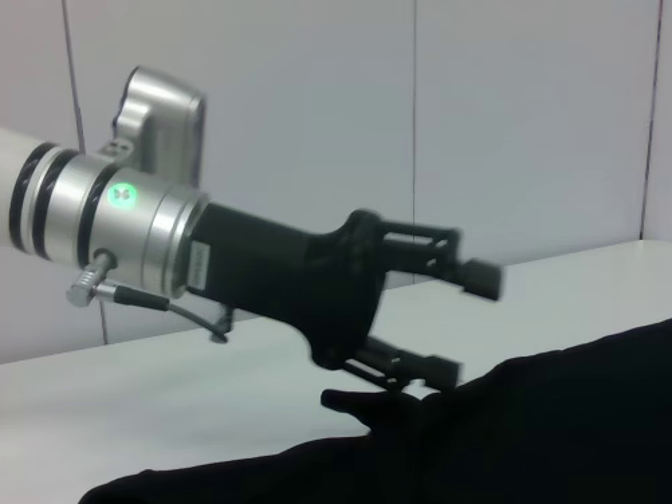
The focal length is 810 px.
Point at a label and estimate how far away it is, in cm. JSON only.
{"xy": [199, 254], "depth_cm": 45.0}
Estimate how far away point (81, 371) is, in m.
0.742
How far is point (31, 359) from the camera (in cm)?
78.4
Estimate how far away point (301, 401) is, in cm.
65.2
